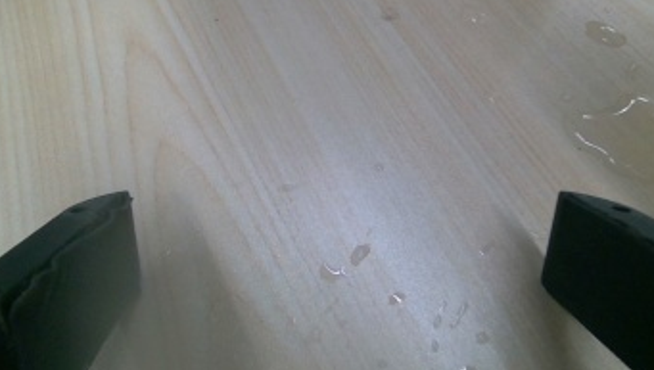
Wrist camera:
If you stretched a string from point [374, 85] straight to point [647, 229], how long would it be in cm? Answer in JSON.
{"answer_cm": 7.5}
What's the length of the vector from point [231, 115] to point [200, 351] in cm? Answer in JSON.
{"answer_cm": 6.2}
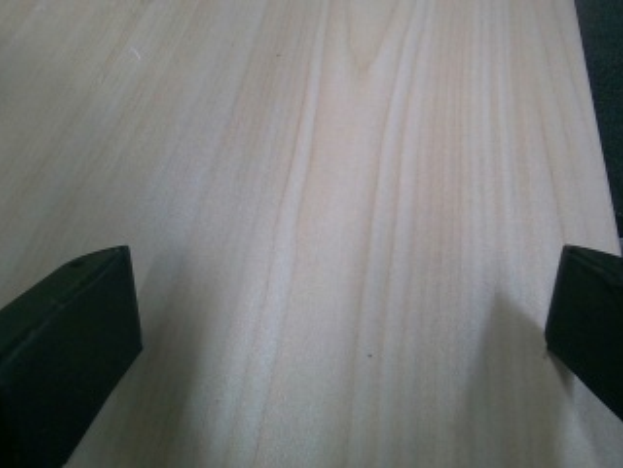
If you stretched a string from point [384, 106] straight to point [125, 155], how long would it be in cm? Answer in JSON.
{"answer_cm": 8.0}
What's the length of the vector from point [240, 242] to point [318, 389] in cm? Answer in JSON.
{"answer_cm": 4.1}
